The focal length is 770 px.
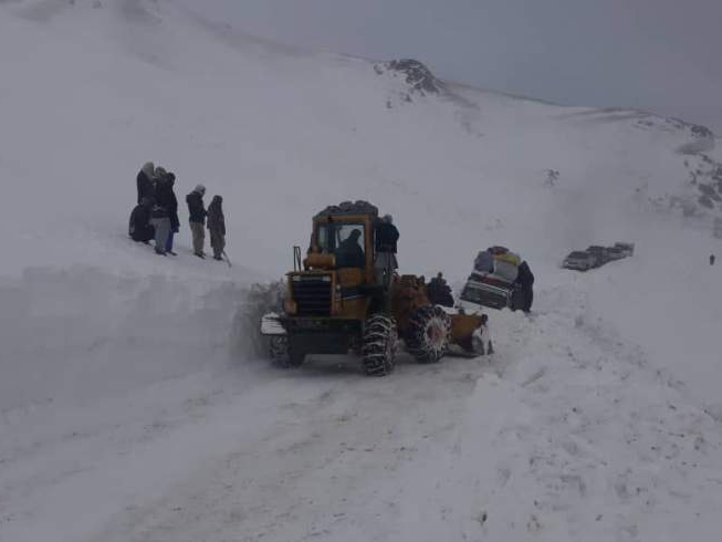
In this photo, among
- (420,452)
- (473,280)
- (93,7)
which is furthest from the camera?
(93,7)

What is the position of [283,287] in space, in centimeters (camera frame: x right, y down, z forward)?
(-140, 29, 1384)

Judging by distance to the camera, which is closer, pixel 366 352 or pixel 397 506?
pixel 397 506

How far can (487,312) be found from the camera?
20170 mm

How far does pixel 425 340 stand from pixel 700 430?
17.9 ft

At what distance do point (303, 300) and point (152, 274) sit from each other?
2323mm

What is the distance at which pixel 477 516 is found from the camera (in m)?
5.63

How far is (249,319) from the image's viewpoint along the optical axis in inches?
517

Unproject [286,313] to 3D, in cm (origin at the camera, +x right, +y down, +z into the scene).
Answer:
(-115, 66, 1191)

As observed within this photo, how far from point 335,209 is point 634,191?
66426 mm

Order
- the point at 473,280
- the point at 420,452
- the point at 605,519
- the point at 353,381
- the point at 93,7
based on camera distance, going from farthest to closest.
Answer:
the point at 93,7
the point at 473,280
the point at 353,381
the point at 420,452
the point at 605,519

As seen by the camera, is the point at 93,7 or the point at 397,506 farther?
the point at 93,7

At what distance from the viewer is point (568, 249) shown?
49458 mm

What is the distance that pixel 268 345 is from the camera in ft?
43.5

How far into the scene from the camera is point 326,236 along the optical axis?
12859mm

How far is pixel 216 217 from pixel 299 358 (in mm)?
5518

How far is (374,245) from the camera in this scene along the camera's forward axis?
12.8 metres

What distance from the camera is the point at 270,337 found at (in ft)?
42.2

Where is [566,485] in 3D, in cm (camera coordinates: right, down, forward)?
(158, 164, 591)

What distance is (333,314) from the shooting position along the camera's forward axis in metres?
11.7

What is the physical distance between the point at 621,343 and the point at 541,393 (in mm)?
12981

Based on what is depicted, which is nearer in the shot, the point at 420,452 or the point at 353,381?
the point at 420,452

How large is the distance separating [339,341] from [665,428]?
17.8 ft
